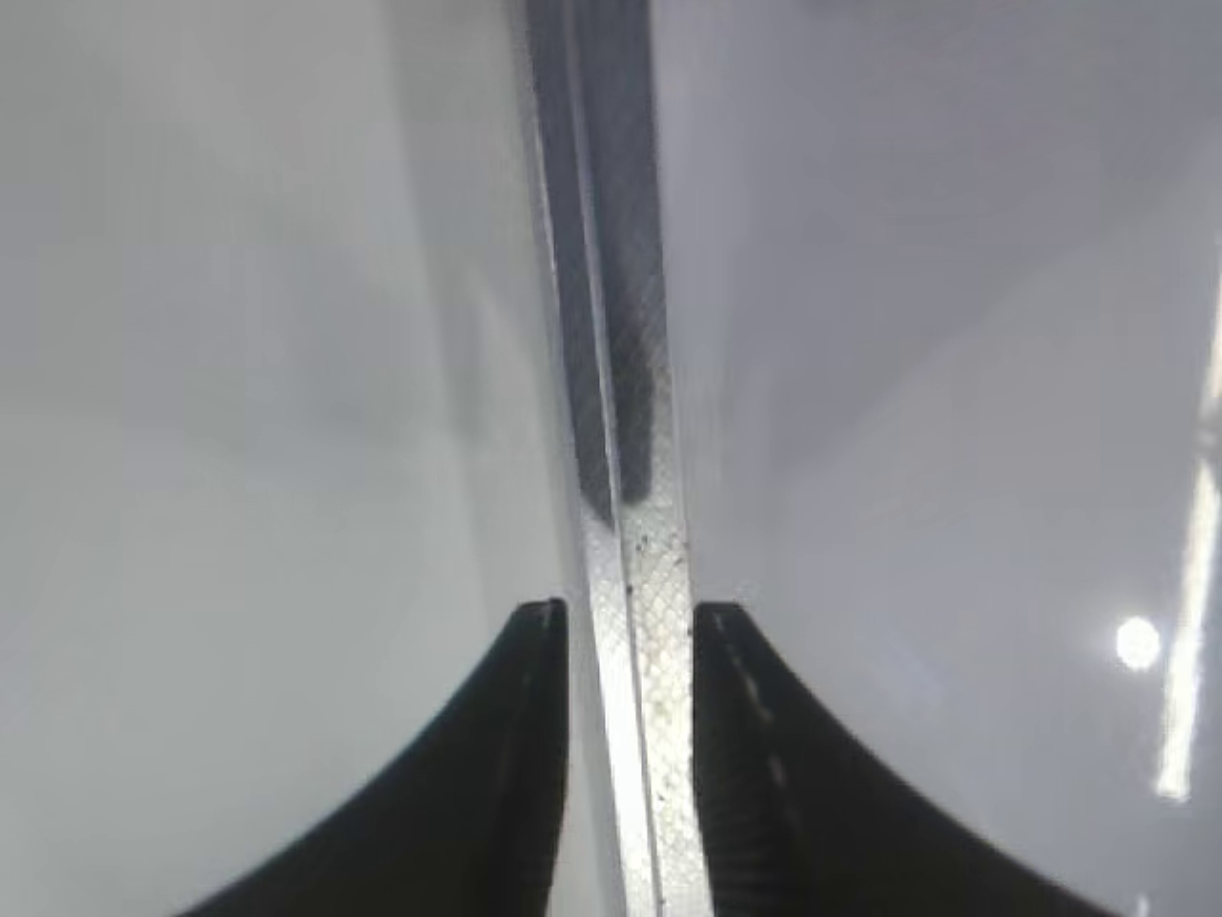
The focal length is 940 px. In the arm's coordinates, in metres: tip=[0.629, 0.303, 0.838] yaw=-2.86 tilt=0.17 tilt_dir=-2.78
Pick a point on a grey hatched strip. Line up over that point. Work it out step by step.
Grey hatched strip: at (587, 46)
Where the gripper would land: (591, 555)
Error right in the image: about 0.000 m
Error up in the image: about 0.075 m
Image right, in the arm's axes = (cos(yaw), sin(yaw)) = (cos(-2.86), sin(-2.86)) = (-0.961, -0.278)
Image up, in the arm's axes = (-sin(yaw), cos(yaw)) = (0.278, -0.961)
Move = error right * image right + error up * image up = 0.000 * (-0.961, -0.278) + 0.075 * (0.278, -0.961) = (0.021, -0.072) m
Goal = tip + move = (0.629, 0.303) + (0.021, -0.072) = (0.650, 0.231) m
Length of the move = sqrt(0.021^2 + (-0.072)^2) = 0.075 m
Lined up before moving (within 0.02 m)? 0.075 >= 0.02, so no
